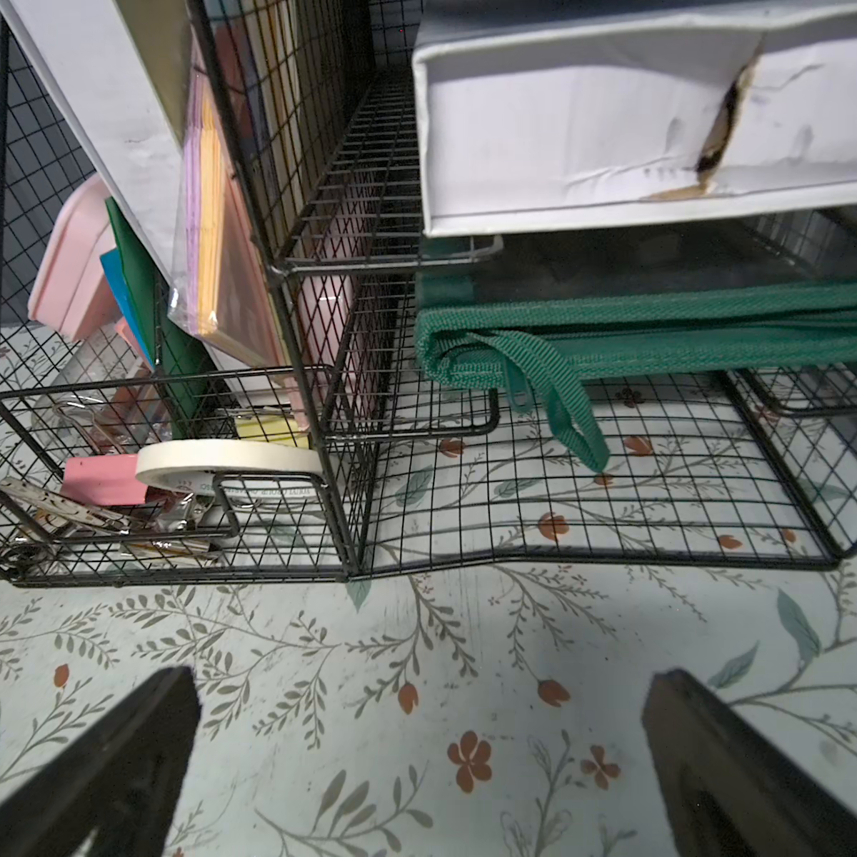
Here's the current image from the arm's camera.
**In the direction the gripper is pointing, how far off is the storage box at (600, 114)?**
8.1 centimetres along the approach axis.

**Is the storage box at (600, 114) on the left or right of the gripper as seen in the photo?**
Looks like right.

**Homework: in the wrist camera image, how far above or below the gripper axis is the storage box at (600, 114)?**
Estimate: 9.8 centimetres up.

